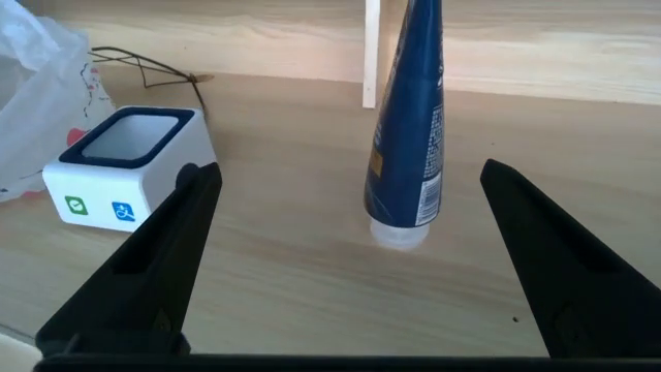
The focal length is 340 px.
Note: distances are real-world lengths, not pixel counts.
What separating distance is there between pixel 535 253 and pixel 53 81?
440 mm

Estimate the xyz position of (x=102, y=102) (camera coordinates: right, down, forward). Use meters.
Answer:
(-0.265, -0.096, 0.392)

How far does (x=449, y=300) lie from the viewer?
22.8 cm

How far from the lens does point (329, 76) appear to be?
0.584 m

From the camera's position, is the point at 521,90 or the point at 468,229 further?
the point at 521,90

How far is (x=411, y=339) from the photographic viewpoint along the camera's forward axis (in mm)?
207

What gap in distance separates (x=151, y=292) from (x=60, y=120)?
36.5 centimetres

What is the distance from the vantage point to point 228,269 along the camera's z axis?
0.257 m

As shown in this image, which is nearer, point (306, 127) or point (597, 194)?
point (597, 194)

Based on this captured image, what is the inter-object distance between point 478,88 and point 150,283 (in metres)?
0.529

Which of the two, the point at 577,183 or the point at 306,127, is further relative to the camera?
the point at 306,127

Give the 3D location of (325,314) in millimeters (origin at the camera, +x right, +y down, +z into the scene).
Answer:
(-2, 85, 223)

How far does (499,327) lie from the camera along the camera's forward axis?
211 millimetres

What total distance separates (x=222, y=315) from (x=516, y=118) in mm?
414

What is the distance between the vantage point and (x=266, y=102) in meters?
0.527

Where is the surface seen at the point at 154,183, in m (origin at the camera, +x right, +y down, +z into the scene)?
(-0.143, -0.002, 0.274)

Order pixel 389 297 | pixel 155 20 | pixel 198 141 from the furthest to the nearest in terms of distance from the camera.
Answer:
pixel 155 20 → pixel 198 141 → pixel 389 297

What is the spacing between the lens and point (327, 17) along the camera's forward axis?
0.524 meters

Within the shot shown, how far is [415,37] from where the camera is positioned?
0.546 feet

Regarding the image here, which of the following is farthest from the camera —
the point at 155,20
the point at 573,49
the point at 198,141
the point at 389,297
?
the point at 155,20

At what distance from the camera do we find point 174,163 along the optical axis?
298 mm

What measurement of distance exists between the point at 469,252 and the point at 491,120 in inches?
9.47

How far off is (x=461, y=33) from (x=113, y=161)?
450mm
